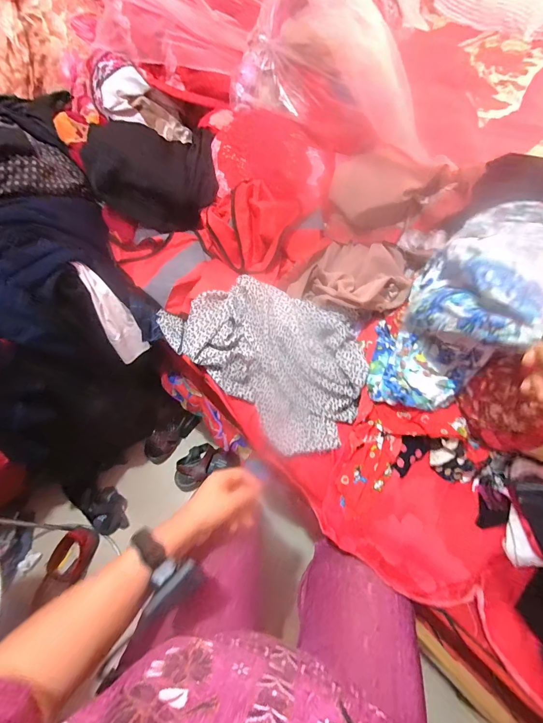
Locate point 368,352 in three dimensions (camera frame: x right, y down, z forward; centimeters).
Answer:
(16.5, -1.6, 57.2)

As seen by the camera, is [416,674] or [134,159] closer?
[416,674]

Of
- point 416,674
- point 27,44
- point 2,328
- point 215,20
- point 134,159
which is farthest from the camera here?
point 27,44

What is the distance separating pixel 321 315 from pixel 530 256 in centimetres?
28.4

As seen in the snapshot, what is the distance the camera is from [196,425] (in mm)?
1071

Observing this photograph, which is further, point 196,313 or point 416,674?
point 196,313

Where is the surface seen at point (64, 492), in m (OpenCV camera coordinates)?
(-0.567, 0.358, 0.923)

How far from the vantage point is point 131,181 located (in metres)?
0.639

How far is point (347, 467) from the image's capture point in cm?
53.3

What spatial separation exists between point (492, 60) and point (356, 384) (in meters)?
1.579

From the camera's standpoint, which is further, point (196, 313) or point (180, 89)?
point (180, 89)

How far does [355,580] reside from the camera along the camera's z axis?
48.9 cm

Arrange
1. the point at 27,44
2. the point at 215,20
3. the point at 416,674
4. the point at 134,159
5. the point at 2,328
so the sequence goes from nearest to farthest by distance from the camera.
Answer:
the point at 416,674
the point at 2,328
the point at 134,159
the point at 215,20
the point at 27,44

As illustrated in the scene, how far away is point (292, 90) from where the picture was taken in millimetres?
618

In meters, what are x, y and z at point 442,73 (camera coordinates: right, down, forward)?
(0.376, -0.633, 0.741)

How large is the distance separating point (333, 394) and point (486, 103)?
120.3 centimetres

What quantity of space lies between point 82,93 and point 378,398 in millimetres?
1056

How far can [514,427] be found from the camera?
44.2 cm

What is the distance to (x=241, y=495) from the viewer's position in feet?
1.566

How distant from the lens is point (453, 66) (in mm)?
764

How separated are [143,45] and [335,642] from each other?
1155 millimetres

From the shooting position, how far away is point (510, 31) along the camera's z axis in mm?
1420

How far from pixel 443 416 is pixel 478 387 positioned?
6.3 cm
